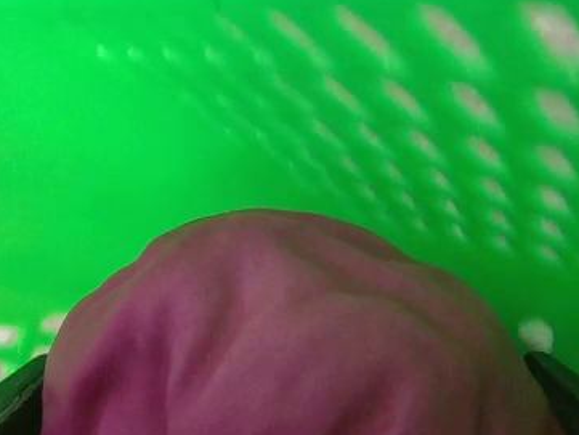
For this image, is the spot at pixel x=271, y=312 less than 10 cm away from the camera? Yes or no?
yes
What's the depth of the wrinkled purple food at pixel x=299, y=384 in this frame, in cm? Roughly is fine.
6
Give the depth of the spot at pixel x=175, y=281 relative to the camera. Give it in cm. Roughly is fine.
7
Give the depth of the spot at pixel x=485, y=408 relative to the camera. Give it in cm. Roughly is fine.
7
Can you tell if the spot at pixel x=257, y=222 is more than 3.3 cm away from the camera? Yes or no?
yes
